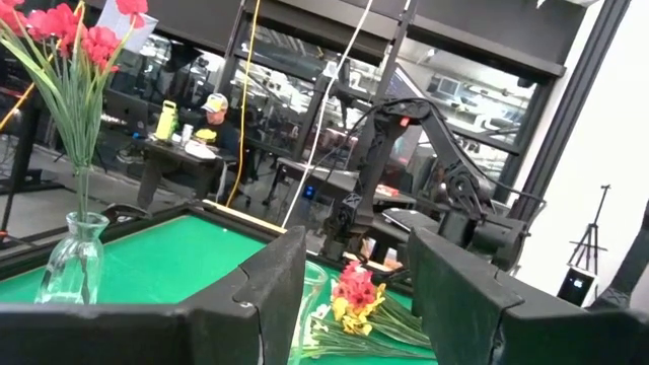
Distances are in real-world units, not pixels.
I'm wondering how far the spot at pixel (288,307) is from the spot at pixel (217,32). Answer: About 3.75 m, straight-line.
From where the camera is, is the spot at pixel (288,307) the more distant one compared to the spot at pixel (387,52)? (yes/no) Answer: No.
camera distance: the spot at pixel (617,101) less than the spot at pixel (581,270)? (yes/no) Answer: No.
